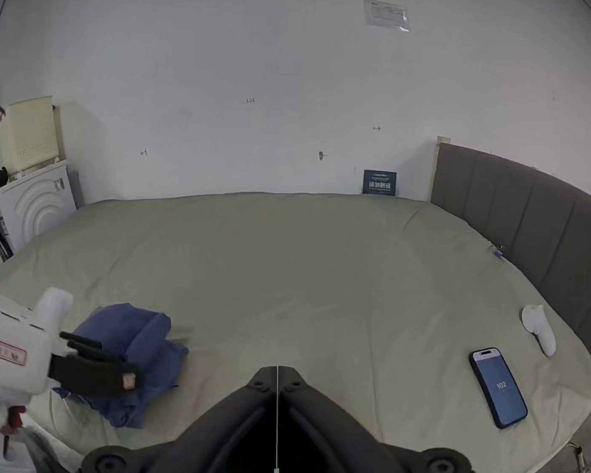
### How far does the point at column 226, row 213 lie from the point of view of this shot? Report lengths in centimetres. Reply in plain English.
The point at column 226, row 213 sits 89.5 cm from the camera.

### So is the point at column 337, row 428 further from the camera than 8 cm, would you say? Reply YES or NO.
NO.

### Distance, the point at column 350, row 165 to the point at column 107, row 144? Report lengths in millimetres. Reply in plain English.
The Euclidean distance from the point at column 350, row 165 to the point at column 107, row 144 measures 1436 mm.

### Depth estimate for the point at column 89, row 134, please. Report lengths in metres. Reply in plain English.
Seen from the camera, the point at column 89, row 134 lies at a depth of 1.079 m.

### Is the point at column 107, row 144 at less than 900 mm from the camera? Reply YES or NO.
NO.

